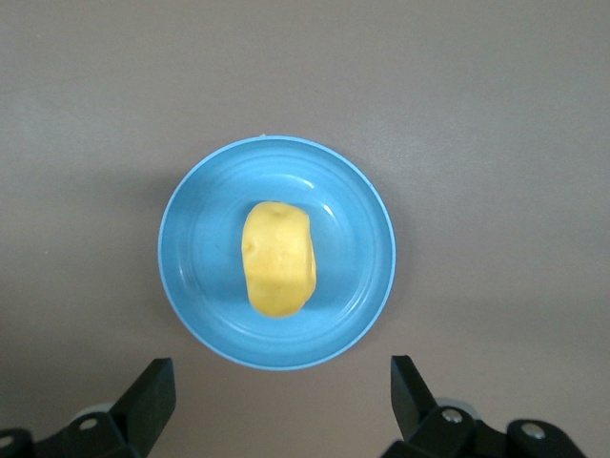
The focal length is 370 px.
Operator: Calculate the distance from the plate @ 191,277 to the potato @ 277,258.
a. 0.09 m
b. 0.20 m
c. 0.14 m
Robot: a.
Operator: The surface at 165,111 is how far from the camera?
a. 0.56 m
b. 0.31 m
Robot: b.
Operator: Give the depth of the surface at 469,171 relative to the camera.
a. 0.63 m
b. 0.31 m
c. 1.30 m
Robot: b.
Operator: i need the depth for the plate @ 191,277
a. 0.32 m
b. 0.15 m
Robot: a.
Operator: How far from the camera would you say the potato @ 277,258 is?
a. 0.13 m
b. 0.28 m
Robot: b.
